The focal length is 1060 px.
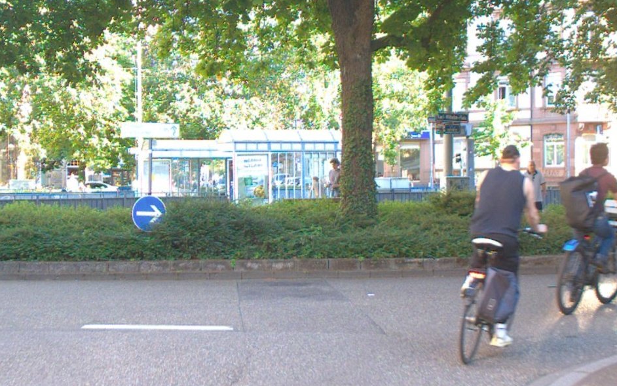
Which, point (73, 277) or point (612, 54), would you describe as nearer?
point (73, 277)

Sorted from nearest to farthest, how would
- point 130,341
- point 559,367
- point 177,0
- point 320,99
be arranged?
point 559,367 → point 130,341 → point 177,0 → point 320,99

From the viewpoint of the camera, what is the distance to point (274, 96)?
189 feet

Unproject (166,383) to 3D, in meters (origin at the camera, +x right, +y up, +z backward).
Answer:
(-1.03, -1.32, -7.68)

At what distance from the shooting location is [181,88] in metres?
54.2

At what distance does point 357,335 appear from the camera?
32.5 ft

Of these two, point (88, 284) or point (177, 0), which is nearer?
point (88, 284)

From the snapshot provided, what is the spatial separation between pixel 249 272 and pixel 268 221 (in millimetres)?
1114

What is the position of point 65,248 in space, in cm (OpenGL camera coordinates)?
(-405, -88, -1736)

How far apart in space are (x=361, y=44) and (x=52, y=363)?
12.4 meters

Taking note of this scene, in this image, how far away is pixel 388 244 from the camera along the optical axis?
17.5 meters

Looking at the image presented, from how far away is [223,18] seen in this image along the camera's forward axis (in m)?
21.3

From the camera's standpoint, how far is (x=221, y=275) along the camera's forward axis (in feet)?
55.2

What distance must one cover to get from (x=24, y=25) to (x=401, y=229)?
27.3 feet

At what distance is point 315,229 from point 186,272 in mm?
2764

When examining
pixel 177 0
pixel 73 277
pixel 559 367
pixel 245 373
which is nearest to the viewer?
pixel 245 373

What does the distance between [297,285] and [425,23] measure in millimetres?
8227

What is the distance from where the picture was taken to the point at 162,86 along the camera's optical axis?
54166 millimetres

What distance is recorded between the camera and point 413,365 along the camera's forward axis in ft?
28.3

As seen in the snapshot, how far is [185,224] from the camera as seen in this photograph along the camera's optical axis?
56.7 ft

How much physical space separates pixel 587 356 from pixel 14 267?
10764mm

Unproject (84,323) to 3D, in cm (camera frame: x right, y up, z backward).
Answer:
(-235, -130, -1095)

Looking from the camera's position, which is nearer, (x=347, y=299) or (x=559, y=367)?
(x=559, y=367)
